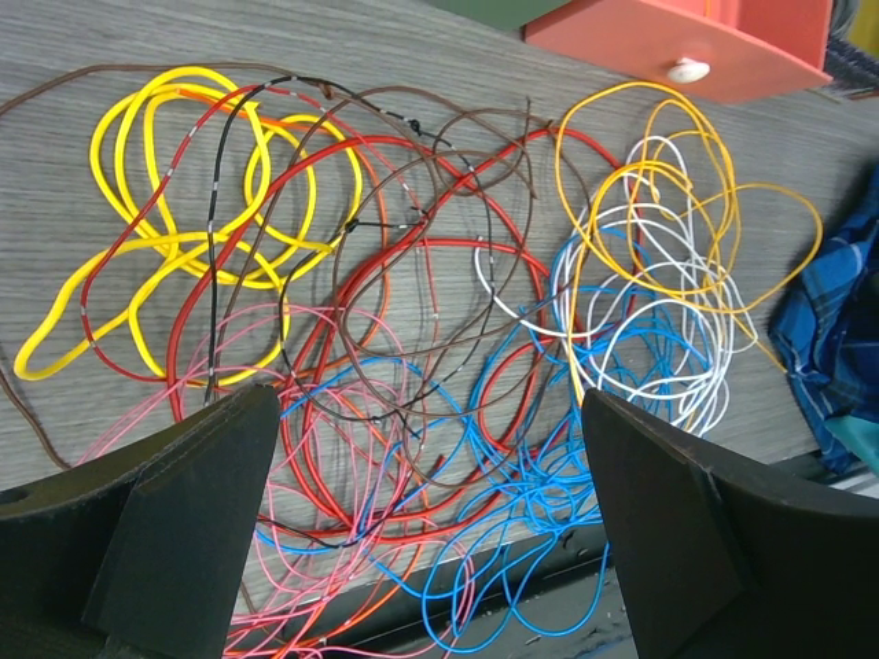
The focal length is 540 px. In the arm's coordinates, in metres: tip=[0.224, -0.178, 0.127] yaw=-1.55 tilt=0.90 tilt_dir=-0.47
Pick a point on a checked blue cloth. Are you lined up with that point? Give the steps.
Checked blue cloth: at (826, 323)
Where the gripper would land, going straight down: (308, 350)
Offset right in the picture ~ 0.428 m
Offset up in the picture ~ -0.006 m (as if seen from straight overhead; perspective puts the point's pixel above the landing spot)
Picture right, in the arm's axes = (cos(yaw), sin(yaw)) = (cos(-1.55), sin(-1.55)) = (0.021, -1.000)
Picture up, in the arm's axes = (-sin(yaw), cos(yaw)) = (1.000, 0.021)
Move = offset right * picture right + offset up * picture up = 0.428 * (0.021, -1.000) + (-0.006) * (1.000, 0.021) = (0.003, -0.428) m
New position = tip + move = (0.224, -0.178) + (0.003, -0.428) = (0.227, -0.606) m
Length of the move = sqrt(0.003**2 + (-0.428)**2) = 0.428 m
Lined up (within 0.02 m)? 0.428 >= 0.02, so no
